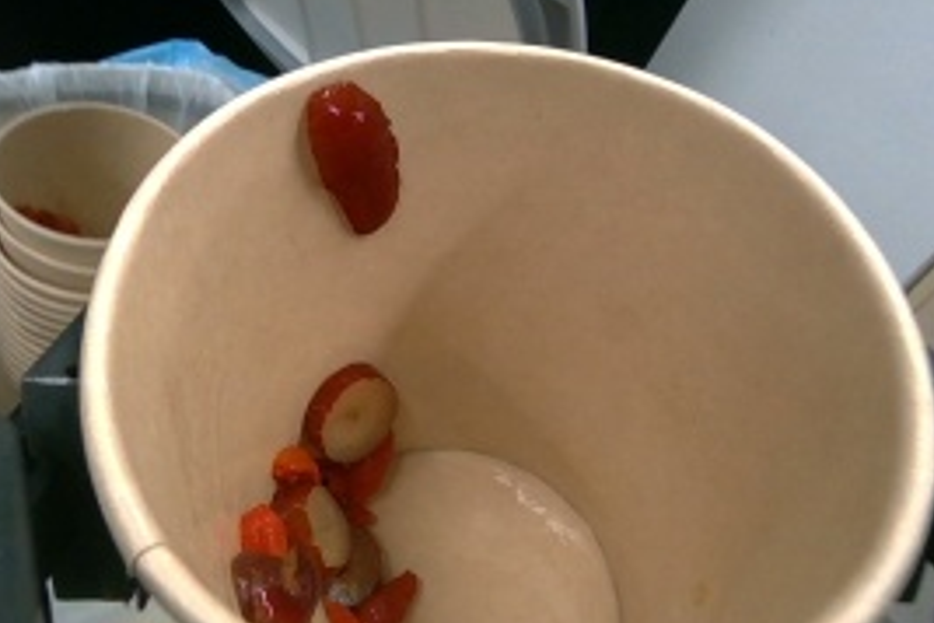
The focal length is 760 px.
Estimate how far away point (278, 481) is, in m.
0.122
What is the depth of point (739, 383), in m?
0.094
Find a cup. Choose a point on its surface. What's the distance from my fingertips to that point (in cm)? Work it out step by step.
Where the fingertips would meet: pixel (449, 282), depth: about 11.2 cm
Cup: pixel (620, 302), depth: about 11.9 cm
Ahead = object depth - fingertip depth = 11.9 - 11.2 = 0.7 cm
Right of the fingertips: about 2.7 cm
Down from the fingertips: about 0.4 cm
Straight-line distance = sqrt(ahead^2 + right^2 + down^2) = sqrt(0.7^2 + 2.7^2 + 0.4^2) = 2.8 cm
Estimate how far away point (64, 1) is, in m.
1.067
